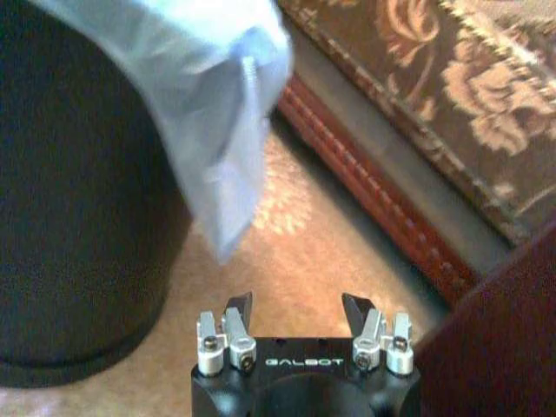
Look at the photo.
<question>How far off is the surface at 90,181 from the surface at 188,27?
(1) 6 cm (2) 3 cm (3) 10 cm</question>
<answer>3</answer>
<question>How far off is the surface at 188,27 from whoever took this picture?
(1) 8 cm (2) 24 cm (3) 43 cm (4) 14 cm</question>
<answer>4</answer>
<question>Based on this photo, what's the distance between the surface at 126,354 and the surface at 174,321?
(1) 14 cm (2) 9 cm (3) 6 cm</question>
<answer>3</answer>
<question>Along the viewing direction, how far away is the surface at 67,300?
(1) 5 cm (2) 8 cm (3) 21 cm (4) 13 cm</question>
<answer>3</answer>
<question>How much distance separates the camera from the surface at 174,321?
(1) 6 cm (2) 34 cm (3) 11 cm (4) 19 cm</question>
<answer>2</answer>
